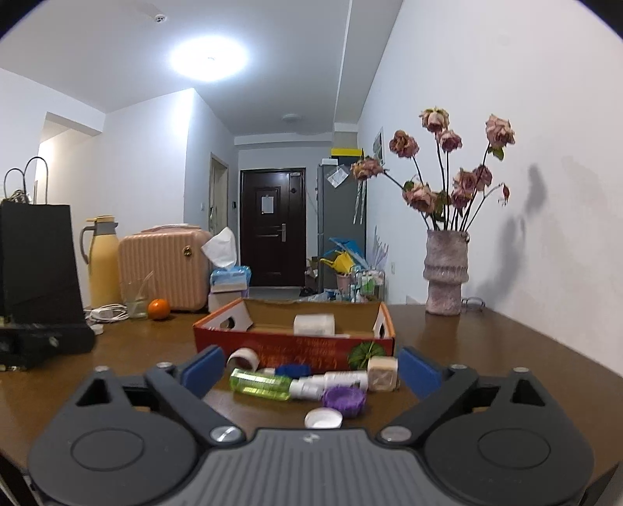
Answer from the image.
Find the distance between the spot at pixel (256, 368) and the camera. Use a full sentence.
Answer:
Relative to the camera, the spot at pixel (256, 368) sits at a depth of 42.2 centimeters.
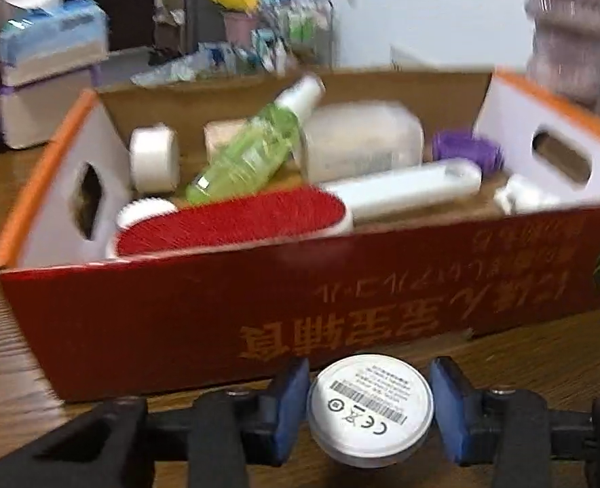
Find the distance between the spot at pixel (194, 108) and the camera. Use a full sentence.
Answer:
Relative to the camera, the spot at pixel (194, 108) sits at a depth of 36.2 centimeters.
